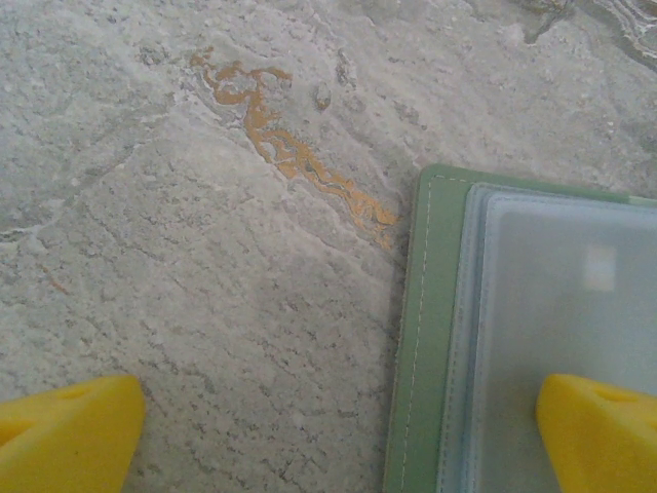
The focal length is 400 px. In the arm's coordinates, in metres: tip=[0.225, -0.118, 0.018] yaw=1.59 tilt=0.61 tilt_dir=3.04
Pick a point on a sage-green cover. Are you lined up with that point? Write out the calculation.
Sage-green cover: at (416, 411)
Going straight down, the gripper lands at: (336, 392)
Offset right in the image ~ 0.019 m
Offset up in the image ~ -0.004 m
Image right, in the arm's axes = (cos(yaw), sin(yaw)) = (cos(1.59), sin(1.59)) = (-0.019, 1.000)
Image up, in the arm's axes = (-sin(yaw), cos(yaw)) = (-1.000, -0.019)
Move = offset right * image right + offset up * image up = 0.019 * (-0.019, 1.000) + (-0.004) * (-1.000, -0.019) = (0.004, 0.019) m
Target = tip + move = (0.225, -0.118) + (0.004, 0.019) = (0.229, -0.099) m
Distance to move = sqrt(0.004**2 + 0.019**2) = 0.019 m
Lined up (within 0.02 m)? 0.019 < 0.02, so yes
